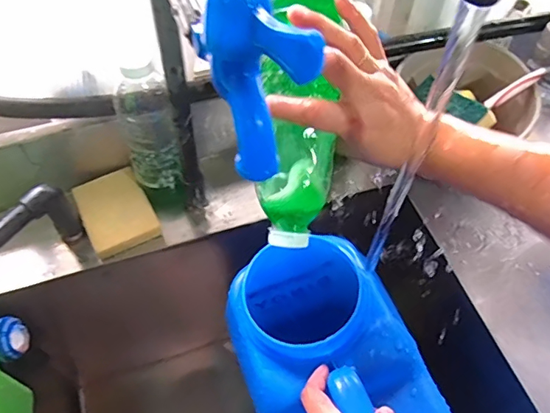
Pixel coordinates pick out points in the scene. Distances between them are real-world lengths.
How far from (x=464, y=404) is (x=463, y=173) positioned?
38.3 centimetres

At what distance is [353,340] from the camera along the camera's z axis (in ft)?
1.428

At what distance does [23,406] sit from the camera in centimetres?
43.5

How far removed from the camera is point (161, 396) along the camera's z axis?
33.10 inches

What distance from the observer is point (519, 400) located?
1.660 feet

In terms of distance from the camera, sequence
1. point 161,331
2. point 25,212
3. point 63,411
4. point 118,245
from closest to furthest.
point 25,212, point 118,245, point 63,411, point 161,331

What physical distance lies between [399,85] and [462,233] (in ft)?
0.926

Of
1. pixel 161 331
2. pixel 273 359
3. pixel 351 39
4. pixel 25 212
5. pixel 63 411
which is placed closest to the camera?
pixel 351 39

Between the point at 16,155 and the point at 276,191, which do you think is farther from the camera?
the point at 16,155

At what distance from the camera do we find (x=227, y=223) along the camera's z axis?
1.986 ft

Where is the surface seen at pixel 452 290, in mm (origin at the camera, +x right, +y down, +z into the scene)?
(202, 96, 563)

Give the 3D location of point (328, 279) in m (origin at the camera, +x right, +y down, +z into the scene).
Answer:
(0.065, 0.089, 0.605)

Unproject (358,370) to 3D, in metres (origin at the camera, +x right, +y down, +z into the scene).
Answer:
(0.073, 0.142, 0.429)

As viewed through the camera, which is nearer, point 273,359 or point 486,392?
point 273,359

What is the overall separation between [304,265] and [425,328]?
0.242m

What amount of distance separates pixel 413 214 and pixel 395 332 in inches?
8.21

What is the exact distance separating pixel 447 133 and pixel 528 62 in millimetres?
319

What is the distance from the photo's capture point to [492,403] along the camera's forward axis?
0.572 meters

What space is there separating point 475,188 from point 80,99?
1.364 feet

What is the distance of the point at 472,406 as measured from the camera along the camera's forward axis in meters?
0.617

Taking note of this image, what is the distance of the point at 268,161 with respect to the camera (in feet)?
0.757

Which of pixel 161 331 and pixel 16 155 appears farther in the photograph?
pixel 161 331

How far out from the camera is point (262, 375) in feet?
1.458
